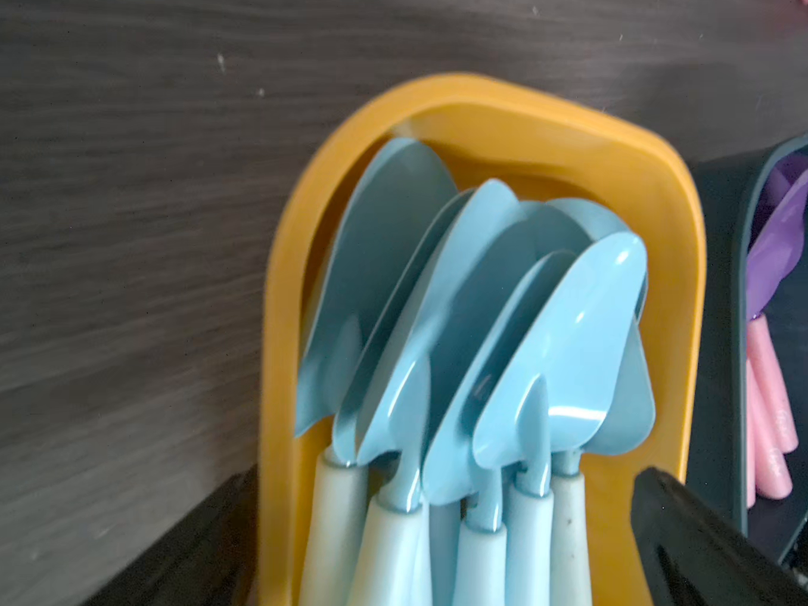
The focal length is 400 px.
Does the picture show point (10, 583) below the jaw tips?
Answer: Yes.
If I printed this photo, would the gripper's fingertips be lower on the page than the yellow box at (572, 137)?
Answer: Yes.
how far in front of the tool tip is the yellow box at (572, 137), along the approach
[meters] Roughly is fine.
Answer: 0.06 m.
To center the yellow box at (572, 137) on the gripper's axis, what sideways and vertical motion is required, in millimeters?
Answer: Right 38 mm, up 68 mm.
